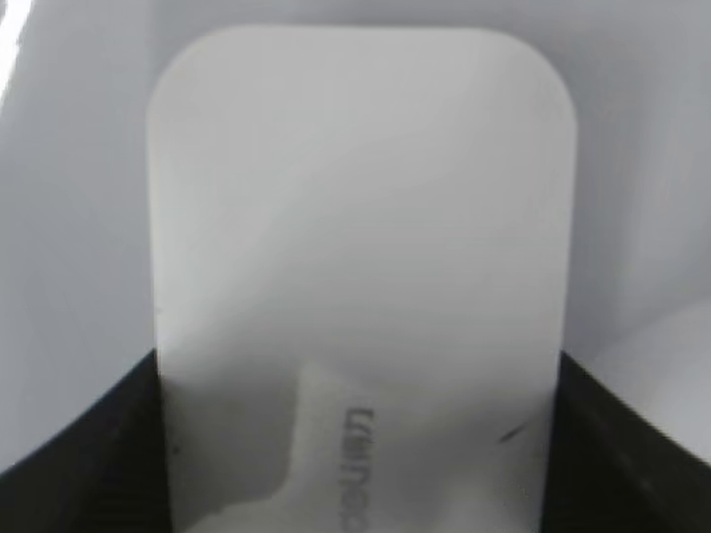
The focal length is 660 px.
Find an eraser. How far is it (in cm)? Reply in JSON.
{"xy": [358, 244], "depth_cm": 9.4}
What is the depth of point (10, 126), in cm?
13.1
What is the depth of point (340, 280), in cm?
9.5
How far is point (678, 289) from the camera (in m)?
0.130
